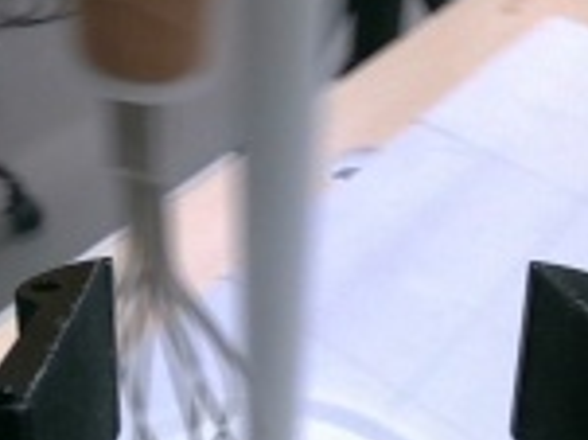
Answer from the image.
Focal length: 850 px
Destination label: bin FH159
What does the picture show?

A blurry close-up from between two black gripper fingers shows a wire whisk beside a grey vertical bar, above a light wooden surface with white sheets on it.

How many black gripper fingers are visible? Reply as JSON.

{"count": 2}

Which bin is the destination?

FH159

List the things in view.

Whisk, grey vertical bar, white sheets, wooden surface, black gripper fingers

Order the spot at pixel [508, 293] and the spot at pixel [535, 29] by distance to the camera: which is closest?

Looks like the spot at pixel [508, 293].

distance camera the point seen at [282, 208]
Answer in cm.

Around 19.2 cm.

Does the spot at pixel [33, 212] sit beyond the 100 cm mark from the camera? Write 1 for yes and 0 for no.

1

